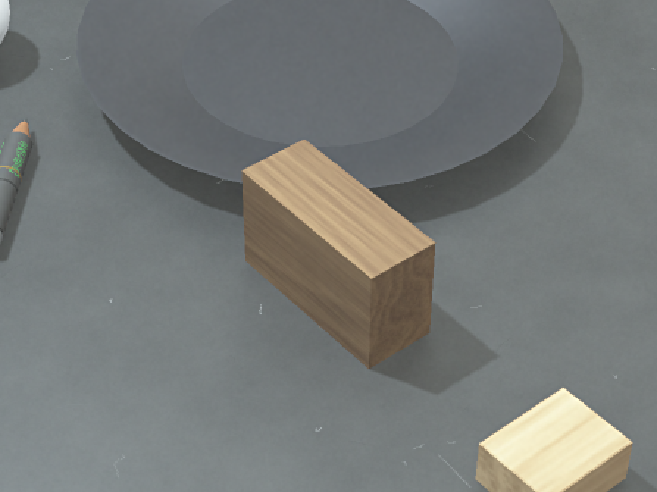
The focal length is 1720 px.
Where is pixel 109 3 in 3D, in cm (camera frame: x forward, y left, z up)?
(94.0, 11.9, 13.1)

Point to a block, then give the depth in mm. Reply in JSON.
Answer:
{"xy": [338, 251], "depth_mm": 741}

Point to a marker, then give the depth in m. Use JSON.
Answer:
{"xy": [2, 191], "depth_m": 0.832}

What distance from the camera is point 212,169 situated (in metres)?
0.835

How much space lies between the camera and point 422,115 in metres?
0.894

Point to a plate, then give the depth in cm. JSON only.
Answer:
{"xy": [321, 43], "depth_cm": 94.0}

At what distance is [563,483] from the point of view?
2.252 feet

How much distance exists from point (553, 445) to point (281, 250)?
0.527ft

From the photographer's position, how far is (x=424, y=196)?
853 mm

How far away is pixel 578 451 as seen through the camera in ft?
2.293

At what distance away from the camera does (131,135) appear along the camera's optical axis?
0.853m

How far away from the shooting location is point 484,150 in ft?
2.774

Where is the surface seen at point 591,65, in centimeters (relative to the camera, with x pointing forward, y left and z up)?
(93.3, -14.2, 9.8)

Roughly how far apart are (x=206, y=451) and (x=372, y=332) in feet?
0.293

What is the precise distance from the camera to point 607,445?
701mm

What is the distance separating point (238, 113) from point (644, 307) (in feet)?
0.777
